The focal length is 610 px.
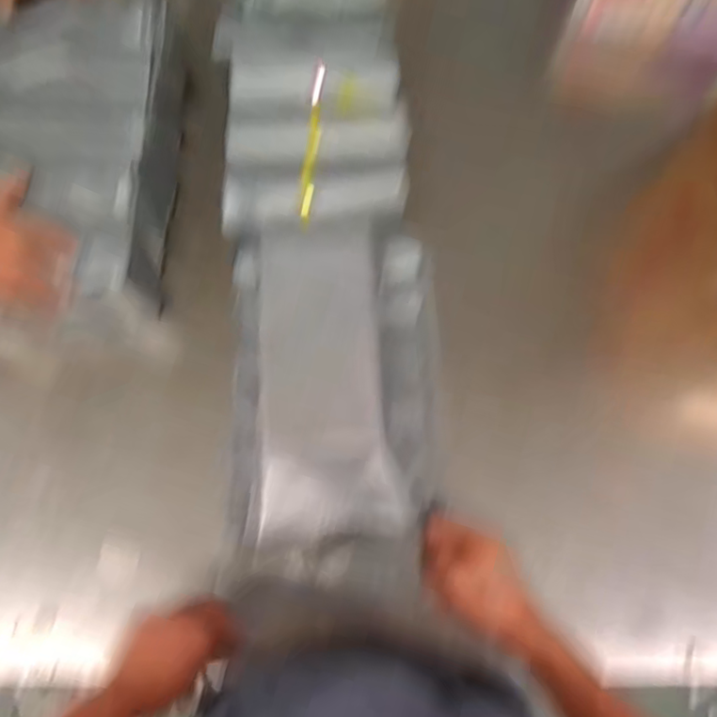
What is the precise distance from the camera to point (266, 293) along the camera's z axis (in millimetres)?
686

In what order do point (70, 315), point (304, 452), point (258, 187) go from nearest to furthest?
point (304, 452)
point (70, 315)
point (258, 187)

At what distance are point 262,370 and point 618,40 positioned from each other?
0.774 meters

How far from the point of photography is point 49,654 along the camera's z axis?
675mm

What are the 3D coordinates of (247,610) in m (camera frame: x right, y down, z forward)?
(-0.111, 0.253, 0.613)

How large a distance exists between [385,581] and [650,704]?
1.175m

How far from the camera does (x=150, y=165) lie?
77.1 cm

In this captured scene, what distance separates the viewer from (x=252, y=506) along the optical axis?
669 mm

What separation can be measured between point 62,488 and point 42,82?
19.15 inches

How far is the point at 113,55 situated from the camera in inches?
29.47

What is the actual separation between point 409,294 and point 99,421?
0.421 meters

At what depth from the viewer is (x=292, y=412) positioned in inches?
25.46

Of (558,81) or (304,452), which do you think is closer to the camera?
(304,452)

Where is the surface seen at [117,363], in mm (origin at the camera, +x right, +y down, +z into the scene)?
(-306, 7, 776)

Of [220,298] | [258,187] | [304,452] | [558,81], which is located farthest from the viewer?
[558,81]

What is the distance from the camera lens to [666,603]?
71.3 cm

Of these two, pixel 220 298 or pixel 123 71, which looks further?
pixel 220 298

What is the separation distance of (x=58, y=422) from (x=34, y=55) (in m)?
0.447

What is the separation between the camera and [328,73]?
83.4 centimetres

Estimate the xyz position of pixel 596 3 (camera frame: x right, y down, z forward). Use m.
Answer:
(0.356, -0.532, 0.916)

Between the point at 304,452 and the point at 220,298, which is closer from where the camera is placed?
the point at 304,452

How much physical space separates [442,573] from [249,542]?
0.692 ft

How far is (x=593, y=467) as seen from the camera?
0.863m
